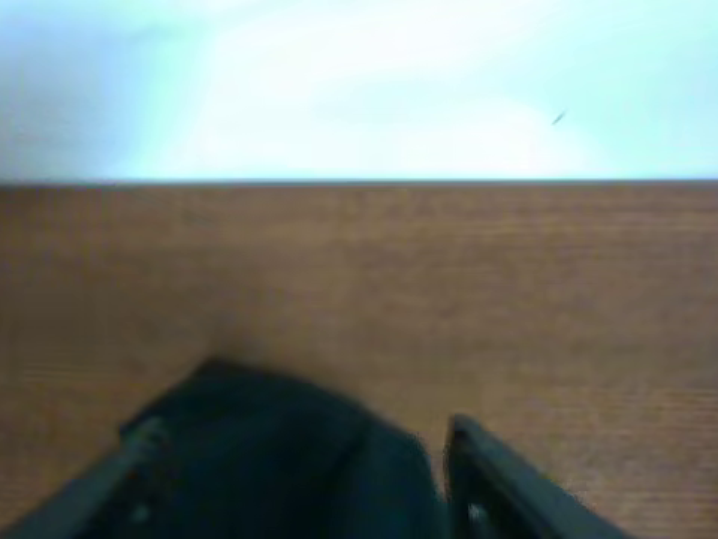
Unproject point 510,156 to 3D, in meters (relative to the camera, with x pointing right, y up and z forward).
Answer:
(0.060, 0.045, 0.199)

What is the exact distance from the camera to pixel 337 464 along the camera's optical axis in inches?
5.66

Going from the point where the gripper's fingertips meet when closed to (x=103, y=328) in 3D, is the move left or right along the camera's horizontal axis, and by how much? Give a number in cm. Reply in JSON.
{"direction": "left", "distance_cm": 8.3}

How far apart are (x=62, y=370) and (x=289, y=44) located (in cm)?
13.4

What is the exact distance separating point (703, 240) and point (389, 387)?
0.449 ft

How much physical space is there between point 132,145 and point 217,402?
105 mm

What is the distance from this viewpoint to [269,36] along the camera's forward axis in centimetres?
14.3

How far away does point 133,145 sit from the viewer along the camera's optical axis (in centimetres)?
18.1

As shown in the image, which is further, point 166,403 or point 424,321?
point 424,321

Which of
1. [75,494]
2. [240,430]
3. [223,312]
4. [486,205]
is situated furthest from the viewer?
[486,205]

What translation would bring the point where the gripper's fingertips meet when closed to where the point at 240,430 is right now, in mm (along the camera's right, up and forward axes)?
(-27, -16, 52)

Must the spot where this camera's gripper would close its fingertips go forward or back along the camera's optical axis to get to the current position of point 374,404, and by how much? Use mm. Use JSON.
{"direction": "forward", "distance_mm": 68}

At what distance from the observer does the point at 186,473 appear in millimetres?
138

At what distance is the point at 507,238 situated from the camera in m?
0.195

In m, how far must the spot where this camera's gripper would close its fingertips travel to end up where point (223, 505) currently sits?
0.061

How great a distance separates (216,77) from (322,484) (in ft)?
0.432

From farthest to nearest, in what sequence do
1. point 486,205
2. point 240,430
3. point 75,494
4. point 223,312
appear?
point 486,205
point 223,312
point 240,430
point 75,494

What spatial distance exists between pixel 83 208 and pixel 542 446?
0.193 metres

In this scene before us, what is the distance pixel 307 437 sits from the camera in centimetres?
14.7

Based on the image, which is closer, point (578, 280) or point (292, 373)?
point (292, 373)

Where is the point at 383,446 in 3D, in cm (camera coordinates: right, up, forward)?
(0.7, -5.3, 14.7)

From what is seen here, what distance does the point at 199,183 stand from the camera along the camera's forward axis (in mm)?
200

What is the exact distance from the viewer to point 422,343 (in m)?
0.173

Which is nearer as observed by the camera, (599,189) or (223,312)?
(223,312)

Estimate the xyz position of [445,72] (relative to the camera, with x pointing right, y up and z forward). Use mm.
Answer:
(27, 64, 160)

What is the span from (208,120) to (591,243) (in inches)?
6.00

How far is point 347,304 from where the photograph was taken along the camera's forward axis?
179 millimetres
